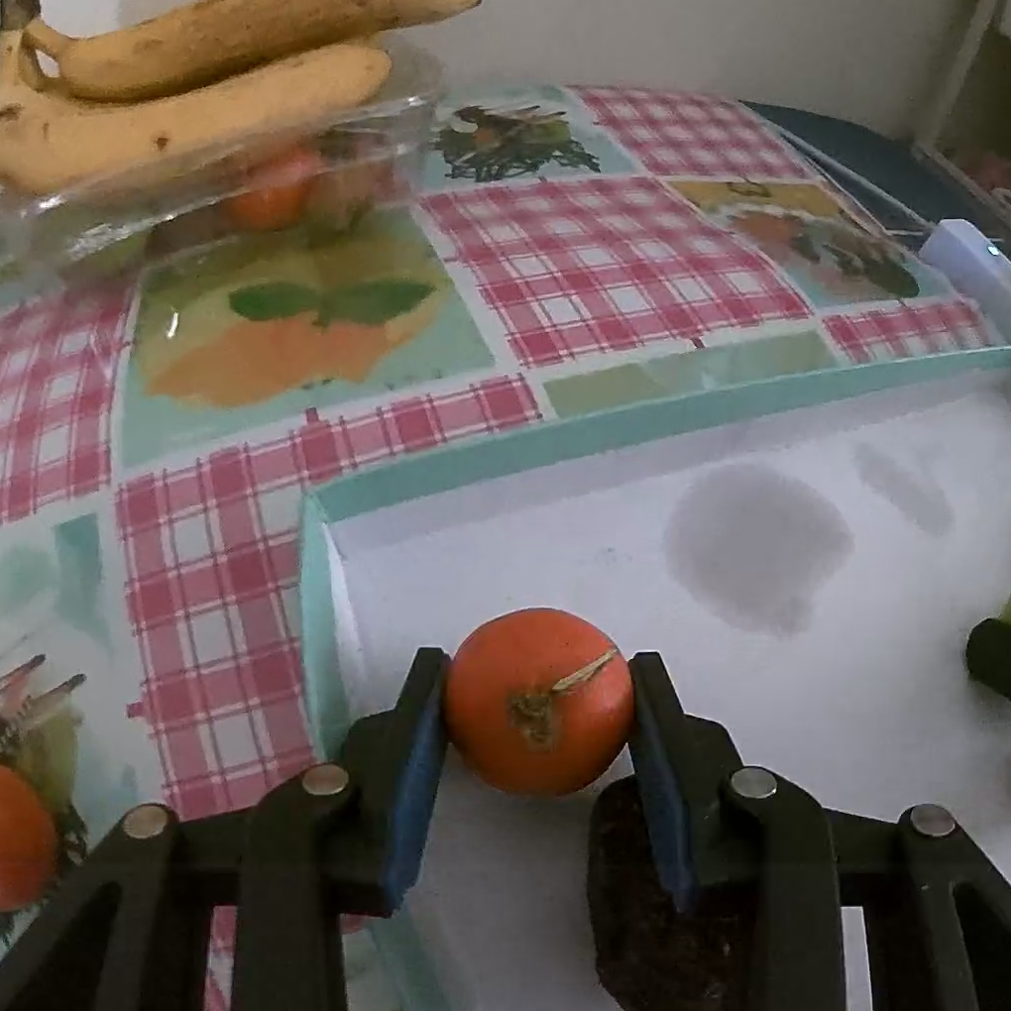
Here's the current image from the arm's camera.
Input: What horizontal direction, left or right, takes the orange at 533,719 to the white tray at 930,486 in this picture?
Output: Right
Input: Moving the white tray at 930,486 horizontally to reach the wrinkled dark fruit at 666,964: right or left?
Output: Left
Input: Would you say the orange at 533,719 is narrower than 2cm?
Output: No
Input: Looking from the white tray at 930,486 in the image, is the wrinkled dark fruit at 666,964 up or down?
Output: Down
